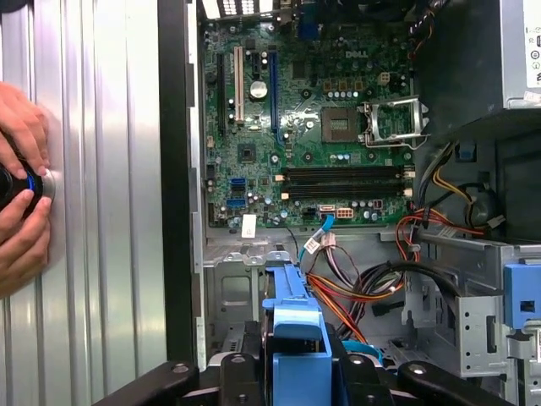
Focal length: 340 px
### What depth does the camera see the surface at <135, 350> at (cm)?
41.5 cm from the camera.

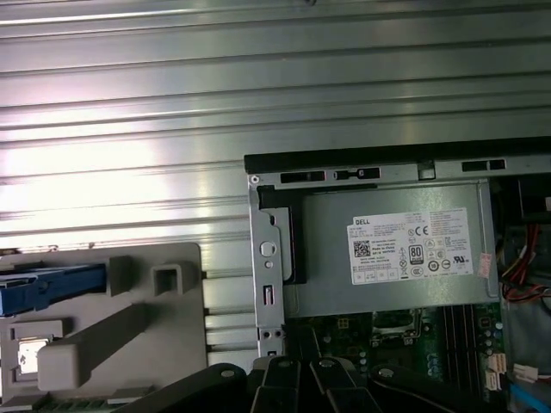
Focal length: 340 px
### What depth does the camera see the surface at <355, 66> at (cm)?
37.6 cm from the camera.

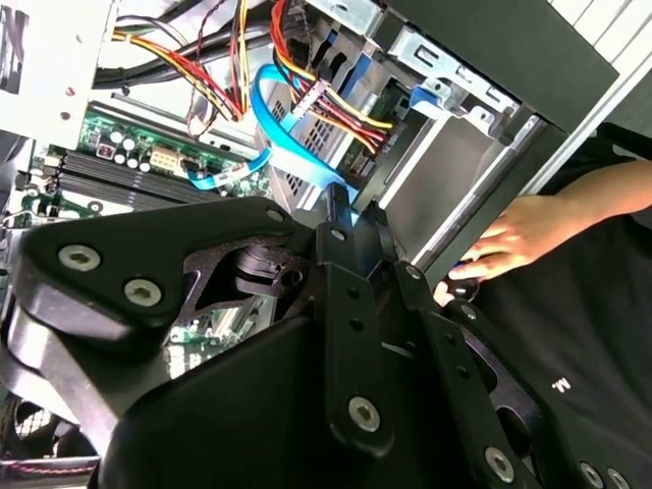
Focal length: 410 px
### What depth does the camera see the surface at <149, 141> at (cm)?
31.3 cm from the camera.

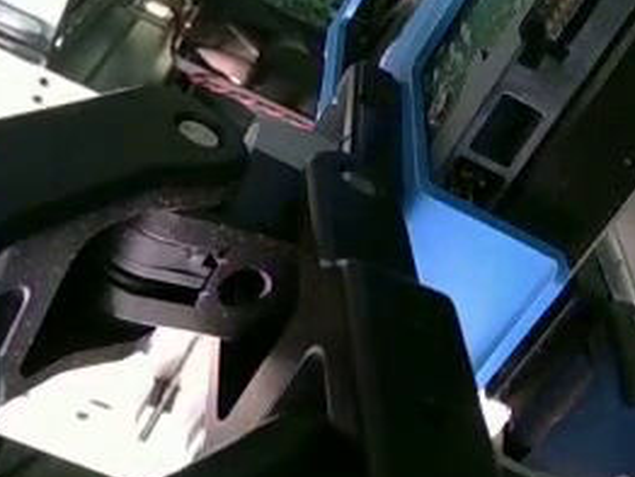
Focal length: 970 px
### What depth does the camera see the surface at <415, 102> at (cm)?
15.1 cm from the camera.

